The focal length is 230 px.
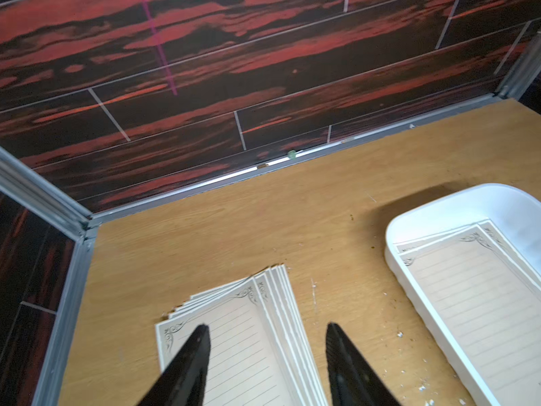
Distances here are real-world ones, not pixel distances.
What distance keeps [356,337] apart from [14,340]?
57.1cm

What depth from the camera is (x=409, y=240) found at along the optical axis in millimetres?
407

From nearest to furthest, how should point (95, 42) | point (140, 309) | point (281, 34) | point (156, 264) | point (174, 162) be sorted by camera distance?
1. point (95, 42)
2. point (281, 34)
3. point (140, 309)
4. point (156, 264)
5. point (174, 162)

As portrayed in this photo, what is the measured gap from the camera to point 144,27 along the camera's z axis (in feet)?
1.041

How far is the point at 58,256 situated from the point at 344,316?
1.980ft

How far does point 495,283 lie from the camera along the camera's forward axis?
364 mm

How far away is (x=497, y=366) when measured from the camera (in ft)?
1.009

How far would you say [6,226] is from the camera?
418 mm

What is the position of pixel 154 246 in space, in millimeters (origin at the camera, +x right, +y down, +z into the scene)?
(-248, 87, 476)

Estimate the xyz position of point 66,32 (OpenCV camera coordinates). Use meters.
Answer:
(-0.276, -0.215, 0.298)

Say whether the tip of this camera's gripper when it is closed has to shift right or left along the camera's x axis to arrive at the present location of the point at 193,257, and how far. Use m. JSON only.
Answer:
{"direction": "left", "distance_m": 0.152}

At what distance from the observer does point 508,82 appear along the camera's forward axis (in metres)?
0.592

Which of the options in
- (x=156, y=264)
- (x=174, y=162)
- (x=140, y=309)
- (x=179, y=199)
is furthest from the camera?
(x=179, y=199)

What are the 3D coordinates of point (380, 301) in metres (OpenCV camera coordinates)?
(0.176, 0.149, 0.371)

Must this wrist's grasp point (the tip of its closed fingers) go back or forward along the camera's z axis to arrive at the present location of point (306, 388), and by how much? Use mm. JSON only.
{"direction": "forward", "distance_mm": 222}

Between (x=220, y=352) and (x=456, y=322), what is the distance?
0.356 m

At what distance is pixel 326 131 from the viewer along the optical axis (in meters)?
0.560

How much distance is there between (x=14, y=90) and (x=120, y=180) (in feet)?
0.667

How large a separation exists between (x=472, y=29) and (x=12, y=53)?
77.9cm

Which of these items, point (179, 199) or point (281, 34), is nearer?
point (281, 34)

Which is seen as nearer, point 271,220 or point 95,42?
point 95,42

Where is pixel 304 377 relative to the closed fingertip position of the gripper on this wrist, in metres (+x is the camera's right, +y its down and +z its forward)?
(0.052, 0.182, 0.230)

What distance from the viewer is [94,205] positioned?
0.521 metres

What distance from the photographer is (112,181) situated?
487mm

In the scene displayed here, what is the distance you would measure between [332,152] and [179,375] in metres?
0.562

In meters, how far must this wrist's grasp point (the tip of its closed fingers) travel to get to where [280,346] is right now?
0.299
